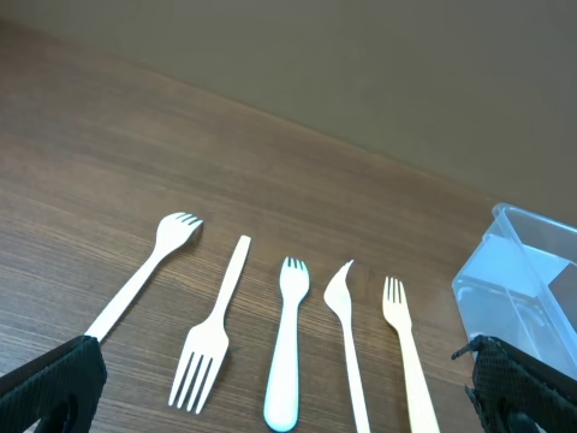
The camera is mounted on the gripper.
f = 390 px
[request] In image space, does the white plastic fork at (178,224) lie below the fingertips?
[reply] No.
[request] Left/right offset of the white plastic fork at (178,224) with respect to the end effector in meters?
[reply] For the white plastic fork at (178,224): 0.096 metres to the left.
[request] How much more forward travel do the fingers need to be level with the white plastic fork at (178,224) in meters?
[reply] About 0.227 metres along the axis.
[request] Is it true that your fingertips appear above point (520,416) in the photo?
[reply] Yes.
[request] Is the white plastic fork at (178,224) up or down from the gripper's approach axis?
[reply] For pointing at the white plastic fork at (178,224), the required vertical shift in gripper coordinates is down.
